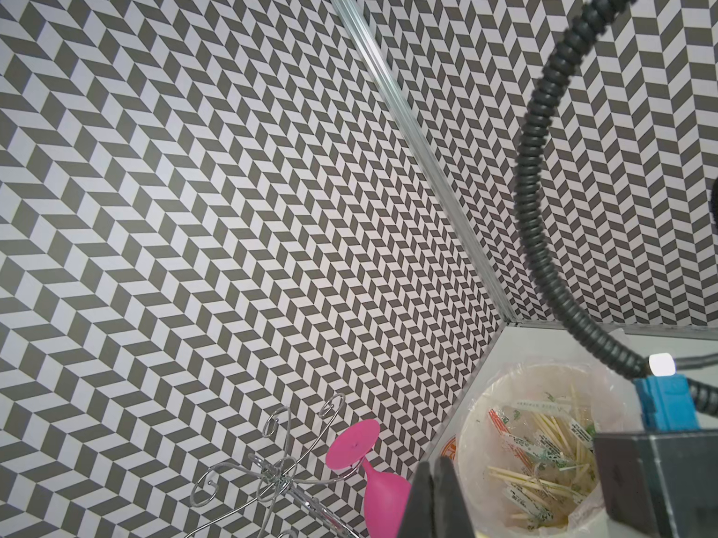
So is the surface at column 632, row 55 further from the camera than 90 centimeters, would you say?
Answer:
Nope
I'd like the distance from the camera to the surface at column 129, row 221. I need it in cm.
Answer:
46.5 centimeters, roughly.
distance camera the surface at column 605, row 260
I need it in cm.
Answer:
I'd say 53.4 centimeters.
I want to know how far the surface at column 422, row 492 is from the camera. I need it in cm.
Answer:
I'd estimate 6.7 centimeters.
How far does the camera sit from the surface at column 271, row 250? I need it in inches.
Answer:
About 21.4 inches from the camera.
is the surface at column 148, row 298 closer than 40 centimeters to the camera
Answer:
Nope
